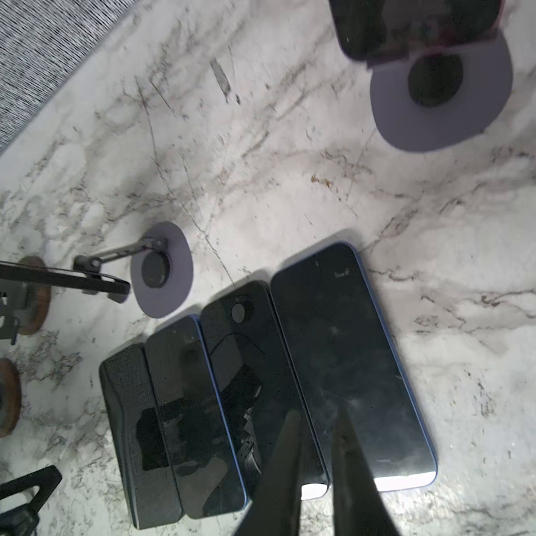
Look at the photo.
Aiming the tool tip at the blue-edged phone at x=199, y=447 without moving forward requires 88 millimetres left and 152 millimetres down.
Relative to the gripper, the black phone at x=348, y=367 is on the right.
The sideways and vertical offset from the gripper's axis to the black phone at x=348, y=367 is 26 millimetres right and 60 millimetres down.
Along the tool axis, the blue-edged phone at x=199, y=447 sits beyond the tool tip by 92 millimetres.
